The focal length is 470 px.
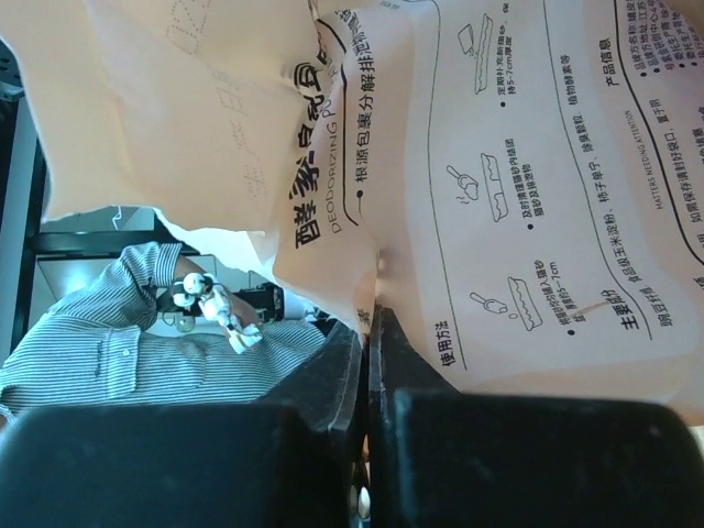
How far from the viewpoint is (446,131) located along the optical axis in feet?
0.560

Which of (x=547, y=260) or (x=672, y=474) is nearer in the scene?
(x=672, y=474)

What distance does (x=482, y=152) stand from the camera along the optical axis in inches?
6.44

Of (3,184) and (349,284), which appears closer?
(349,284)

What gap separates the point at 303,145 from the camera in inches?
5.59

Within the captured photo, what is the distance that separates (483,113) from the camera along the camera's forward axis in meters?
0.171

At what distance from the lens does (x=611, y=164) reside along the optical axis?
152mm

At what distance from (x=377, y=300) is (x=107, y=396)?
77.1 centimetres

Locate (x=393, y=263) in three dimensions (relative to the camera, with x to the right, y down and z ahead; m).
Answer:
(0.013, 0.000, 0.151)

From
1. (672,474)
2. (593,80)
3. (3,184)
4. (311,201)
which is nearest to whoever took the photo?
(672,474)

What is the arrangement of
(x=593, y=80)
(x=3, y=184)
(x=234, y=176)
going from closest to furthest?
(x=234, y=176), (x=593, y=80), (x=3, y=184)

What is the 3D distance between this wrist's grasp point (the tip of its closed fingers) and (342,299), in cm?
2.4

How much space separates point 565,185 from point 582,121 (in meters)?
0.026

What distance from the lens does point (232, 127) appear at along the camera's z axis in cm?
12.1

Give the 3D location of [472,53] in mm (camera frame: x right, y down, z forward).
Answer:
(47, -81, 180)

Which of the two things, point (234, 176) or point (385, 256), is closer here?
point (234, 176)

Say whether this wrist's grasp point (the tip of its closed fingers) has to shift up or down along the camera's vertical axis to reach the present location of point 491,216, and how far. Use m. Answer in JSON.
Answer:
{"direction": "up", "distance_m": 0.033}

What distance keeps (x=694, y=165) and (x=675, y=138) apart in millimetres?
11

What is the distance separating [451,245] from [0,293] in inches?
178.47

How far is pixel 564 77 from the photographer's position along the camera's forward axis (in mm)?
167

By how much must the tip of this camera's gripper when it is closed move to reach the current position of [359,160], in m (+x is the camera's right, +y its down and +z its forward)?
(0.004, -0.052, 0.008)

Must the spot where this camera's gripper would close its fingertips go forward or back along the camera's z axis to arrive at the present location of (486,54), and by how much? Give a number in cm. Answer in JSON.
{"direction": "forward", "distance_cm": 3.0}

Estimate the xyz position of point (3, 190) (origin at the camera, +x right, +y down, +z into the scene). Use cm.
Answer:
(-283.8, -59.7, 389.5)

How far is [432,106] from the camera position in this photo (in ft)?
0.574

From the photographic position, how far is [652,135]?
6.03 inches

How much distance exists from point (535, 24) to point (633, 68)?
40 millimetres

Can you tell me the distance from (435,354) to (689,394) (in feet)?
0.236
